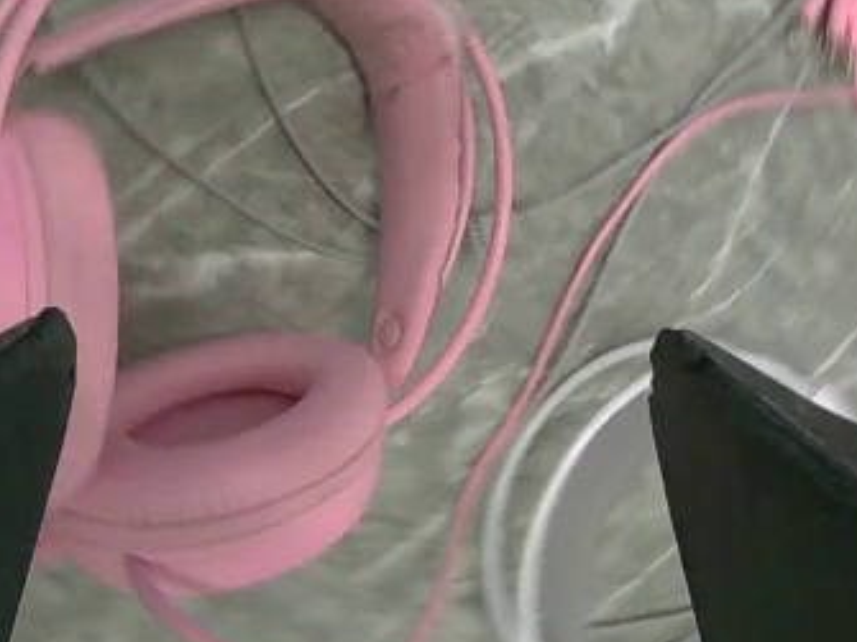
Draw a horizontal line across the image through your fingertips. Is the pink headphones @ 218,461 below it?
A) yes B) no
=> A
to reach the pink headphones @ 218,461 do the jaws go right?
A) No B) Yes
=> A
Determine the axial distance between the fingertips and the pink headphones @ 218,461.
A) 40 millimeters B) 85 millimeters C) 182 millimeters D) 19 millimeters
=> A
